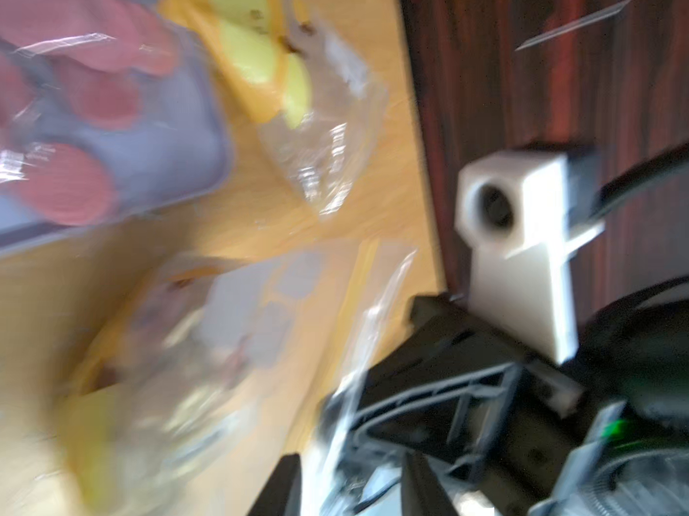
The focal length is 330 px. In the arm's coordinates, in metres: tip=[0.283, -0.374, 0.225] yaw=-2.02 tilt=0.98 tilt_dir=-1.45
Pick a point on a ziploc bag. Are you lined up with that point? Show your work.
Ziploc bag: at (310, 94)
Spot straight below the gripper: (105, 362)
Error right in the image: about 0.123 m
Error up in the image: about 0.197 m
Image right, in the arm's axes = (cos(yaw), sin(yaw)) = (cos(-2.02), sin(-2.02)) = (-0.434, -0.901)
Image up, in the arm's axes = (-sin(yaw), cos(yaw)) = (0.901, -0.434)
Move = error right * image right + error up * image up = 0.123 * (-0.434, -0.901) + 0.197 * (0.901, -0.434) = (0.124, -0.196) m
Target = tip + move = (0.283, -0.374) + (0.124, -0.196) = (0.407, -0.570) m
Distance to move = sqrt(0.124^2 + (-0.196)^2) = 0.232 m
Lined up (within 0.02 m)? 0.232 >= 0.02, so no
